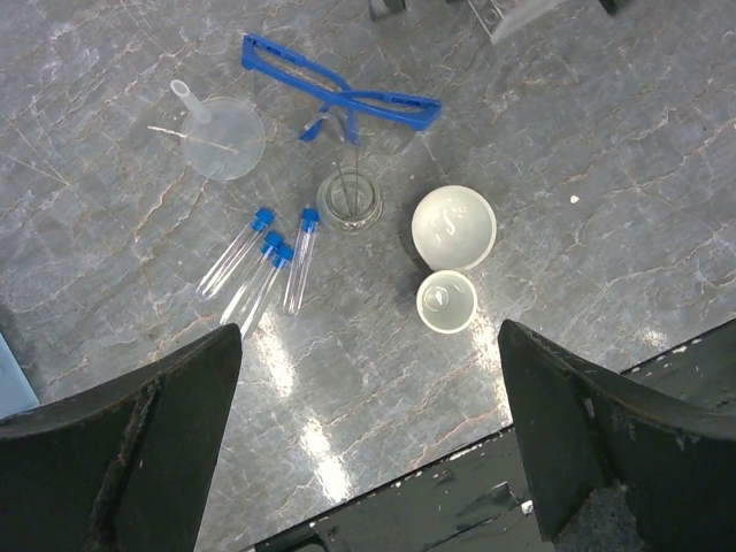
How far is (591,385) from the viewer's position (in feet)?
0.297

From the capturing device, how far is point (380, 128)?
35.6cm

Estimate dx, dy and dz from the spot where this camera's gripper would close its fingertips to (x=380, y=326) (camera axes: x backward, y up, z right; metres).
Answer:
(-0.211, -0.020, 0.006)

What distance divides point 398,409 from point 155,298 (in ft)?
0.687

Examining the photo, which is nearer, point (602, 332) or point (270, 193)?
point (270, 193)

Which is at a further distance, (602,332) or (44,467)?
(602,332)

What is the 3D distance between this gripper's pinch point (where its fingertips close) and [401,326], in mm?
214

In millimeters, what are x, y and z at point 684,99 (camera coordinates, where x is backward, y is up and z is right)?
(-376, 151, 262)

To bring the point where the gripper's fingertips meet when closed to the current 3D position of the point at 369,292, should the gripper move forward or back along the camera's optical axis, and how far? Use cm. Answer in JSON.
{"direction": "forward", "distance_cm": 20.9}

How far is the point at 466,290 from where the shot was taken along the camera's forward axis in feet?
1.082

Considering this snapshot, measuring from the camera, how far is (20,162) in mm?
336

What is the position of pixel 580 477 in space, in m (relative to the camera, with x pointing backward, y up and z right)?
(-0.092, -0.041, 0.042)

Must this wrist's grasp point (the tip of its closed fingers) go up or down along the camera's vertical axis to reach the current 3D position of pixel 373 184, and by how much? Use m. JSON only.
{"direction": "up", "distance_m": 0.077}

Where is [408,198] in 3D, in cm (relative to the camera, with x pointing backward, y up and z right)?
(-35.9, 6.3, 2.7)

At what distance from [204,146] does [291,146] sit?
6.7 centimetres

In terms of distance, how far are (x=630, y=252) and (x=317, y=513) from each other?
335 mm

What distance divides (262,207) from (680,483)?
12.90 inches

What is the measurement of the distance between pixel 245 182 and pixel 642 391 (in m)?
0.318

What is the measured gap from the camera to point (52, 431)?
0.220ft

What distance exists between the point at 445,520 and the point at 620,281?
24.5 cm

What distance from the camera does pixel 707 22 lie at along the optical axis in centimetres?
37.6

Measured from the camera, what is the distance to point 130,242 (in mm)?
344

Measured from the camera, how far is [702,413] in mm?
77

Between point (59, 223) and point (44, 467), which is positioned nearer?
point (44, 467)

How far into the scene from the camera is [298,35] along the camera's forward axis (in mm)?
350
